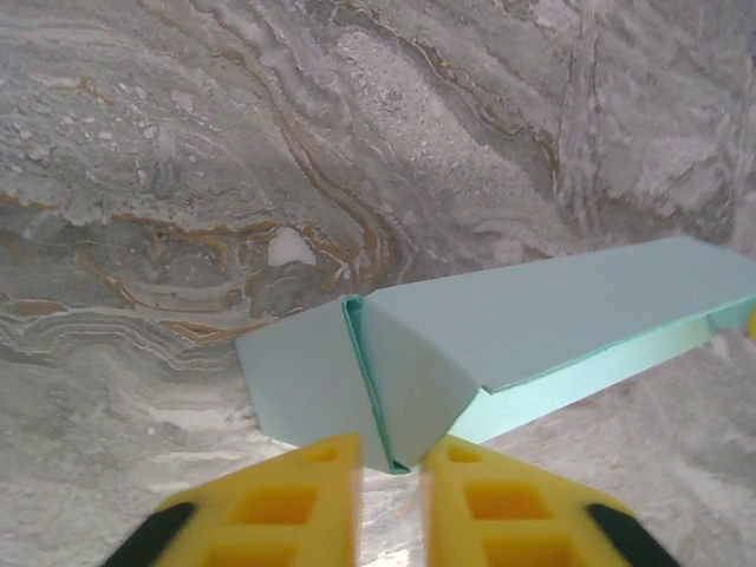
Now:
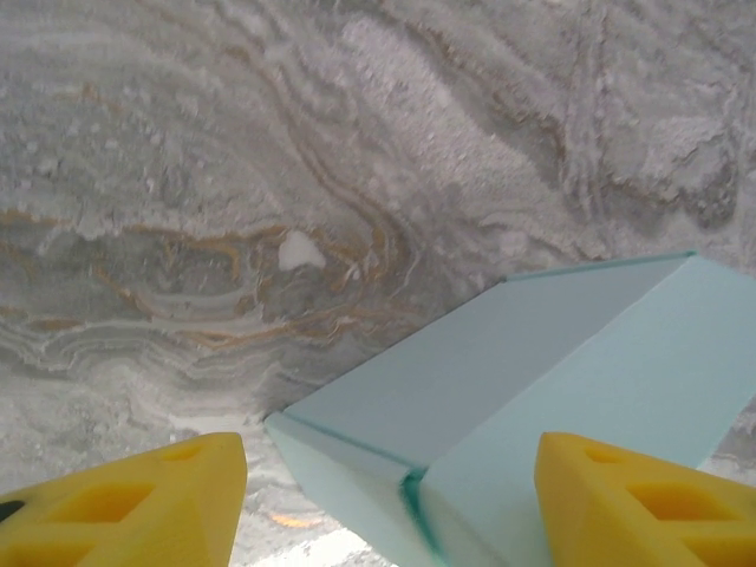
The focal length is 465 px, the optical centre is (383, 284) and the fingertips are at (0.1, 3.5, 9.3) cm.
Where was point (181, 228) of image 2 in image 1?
[170, 219]
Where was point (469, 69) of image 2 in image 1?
[462, 82]
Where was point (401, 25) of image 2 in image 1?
[395, 39]
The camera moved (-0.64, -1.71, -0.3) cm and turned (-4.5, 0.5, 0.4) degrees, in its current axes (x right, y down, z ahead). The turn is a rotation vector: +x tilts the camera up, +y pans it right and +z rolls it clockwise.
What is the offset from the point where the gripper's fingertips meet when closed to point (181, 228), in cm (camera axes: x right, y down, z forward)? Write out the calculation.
Same point in image 1: (170, 219)
Lens distortion: small
Without the rotation = (170, 219) rotated by (4.5, -0.5, -0.4) degrees = (161, 182)
Disparity in y = 182 − 228 = -46 px
Pixels from centre = 182 − 284 = -102 px
Depth = (focal length × move down − pixels from centre × move ahead) ÷ disparity = (465 × (-1.71) − (-102) × (-0.3)) ÷ (-46) = (-795.15 − 30.6) ÷ (-46) = -825.75 ÷ (-46) = 18.0 cm
Right of the camera = (x − centre x) × depth ÷ focal length = (181 − 383) × 18.0 ÷ 465 = -7.8 cm
Down from the camera = (y − centre y) × depth ÷ focal length = (228 − 284) × 18.0 ÷ 465 = -2.2 cm
From the fingertips = (right, down, depth) − fingertips = (-7.8, -2.2, 18.0) − (0.1, 3.5, 9.3) = (-7.9, -5.7, 8.7) cm
Between the fingers? no
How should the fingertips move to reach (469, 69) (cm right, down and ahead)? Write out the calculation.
Same point in image 1: (462, 82)
Lens distortion: small
Without the rotation = (462, 82) rotated by (4.5, -0.5, -0.4) degrees = (459, 37)
Disparity in y = 37 − 69 = -32 px
Pixels from centre = 37 − 284 = -247 px
Depth = (focal length × move down − pixels from centre × move ahead) ÷ disparity = (465 × (-1.71) − (-247) × (-0.3)) ÷ (-32) = (-795.15 − 74.1) ÷ (-32) = -869.25 ÷ (-32) = 27.2 cm
Right of the camera = (x − centre x) × depth ÷ focal length = (469 − 383) × 27.2 ÷ 465 = 5.0 cm
Down from the camera = (y − centre y) × depth ÷ focal length = (69 − 284) × 27.2 ÷ 465 = -12.6 cm
From the fingertips = (right, down, depth) − fingertips = (5.0, -12.6, 27.2) − (0.1, 3.5, 9.3) = (4.9, -16.1, 17.9) cm
Between the fingers? no
